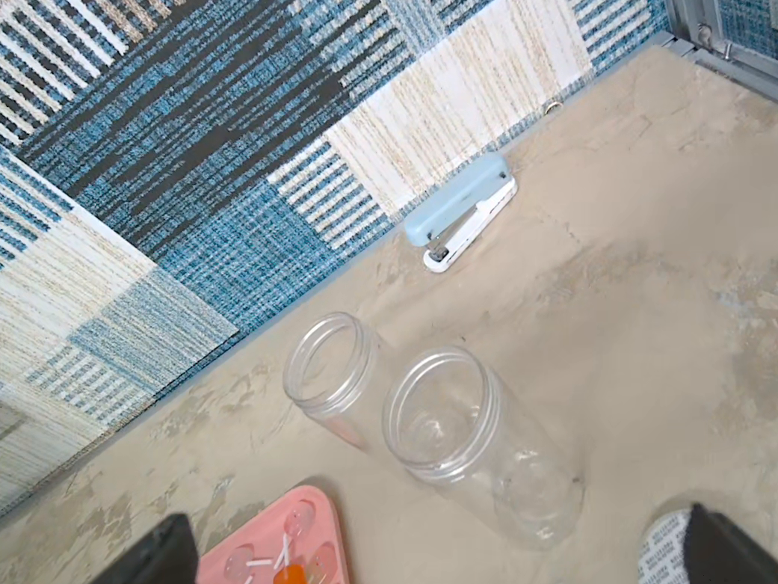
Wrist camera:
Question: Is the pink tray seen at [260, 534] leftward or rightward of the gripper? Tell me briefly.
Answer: My answer: left.

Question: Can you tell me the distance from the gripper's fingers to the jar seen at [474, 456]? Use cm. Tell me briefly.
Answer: The fingertips are 10.8 cm from the jar seen at [474, 456].

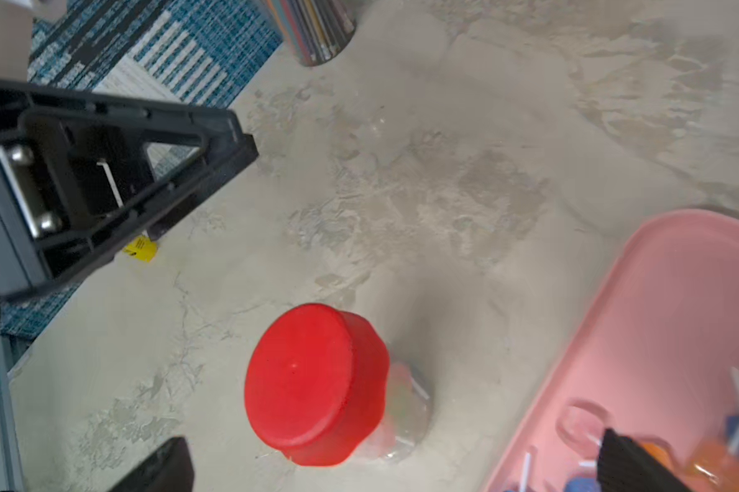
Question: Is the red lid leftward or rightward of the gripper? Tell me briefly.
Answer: My answer: left.

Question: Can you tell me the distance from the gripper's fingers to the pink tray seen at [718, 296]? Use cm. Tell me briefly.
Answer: The fingertips are 22.0 cm from the pink tray.

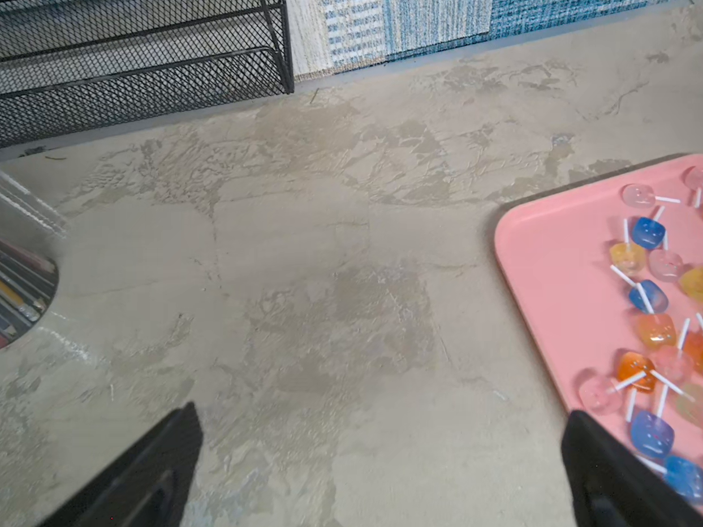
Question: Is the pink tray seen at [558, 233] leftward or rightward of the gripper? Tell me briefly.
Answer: My answer: right.

